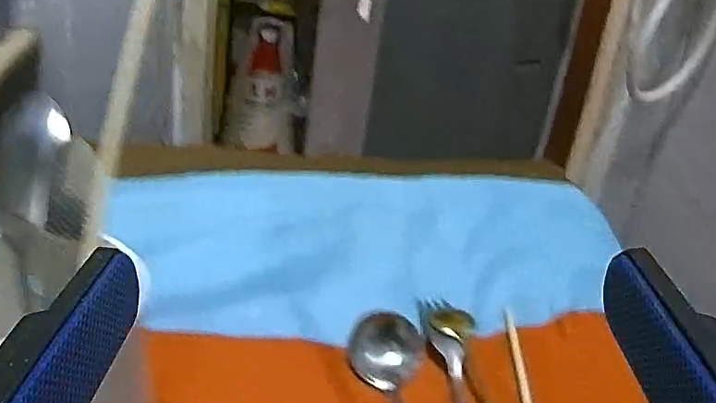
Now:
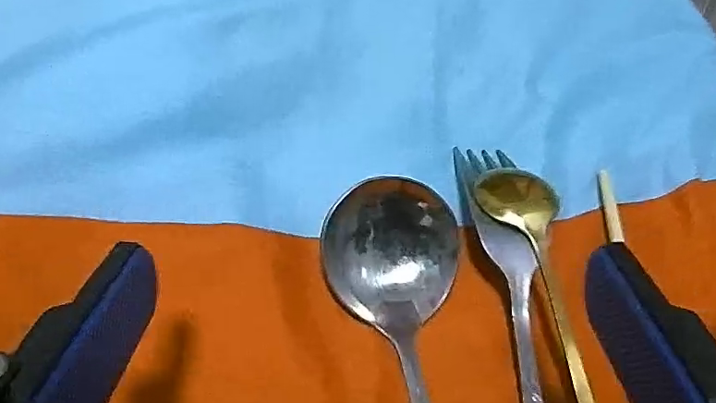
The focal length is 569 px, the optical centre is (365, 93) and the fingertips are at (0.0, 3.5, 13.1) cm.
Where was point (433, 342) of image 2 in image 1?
[411, 396]
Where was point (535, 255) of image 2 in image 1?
[464, 352]
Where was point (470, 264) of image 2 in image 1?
[428, 358]
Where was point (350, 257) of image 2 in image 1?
[364, 353]
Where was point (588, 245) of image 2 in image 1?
[498, 349]
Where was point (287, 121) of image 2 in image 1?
[318, 281]
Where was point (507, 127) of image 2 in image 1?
[449, 285]
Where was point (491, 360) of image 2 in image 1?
out of view
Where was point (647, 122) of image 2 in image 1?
[540, 279]
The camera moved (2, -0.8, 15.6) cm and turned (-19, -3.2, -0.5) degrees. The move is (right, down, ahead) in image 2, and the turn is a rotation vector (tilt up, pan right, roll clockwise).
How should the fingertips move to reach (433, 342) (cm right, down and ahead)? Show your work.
Match in image 1: (411, 396)
Lens distortion: too large to triangulate
Depth: about 15.4 cm
Right of the camera: about 2.0 cm
Down from the camera: about 7.3 cm
From the fingertips = (right, down, depth) - fingertips = (2.0, 7.3, 15.4) - (0.0, 3.5, 13.1) = (2.0, 3.8, 2.3) cm
Is that point where the fingertips would close? no
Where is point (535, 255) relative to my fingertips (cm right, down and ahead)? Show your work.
Match in image 1: (464, 352)
Lens distortion: too large to triangulate
Depth: about 16.4 cm
Right of the camera: about 5.2 cm
Down from the camera: about 5.0 cm
From the fingertips = (right, down, depth) - fingertips = (5.2, 5.0, 16.4) - (0.0, 3.5, 13.1) = (5.2, 1.5, 3.3) cm
Is that point where the fingertips would close? no
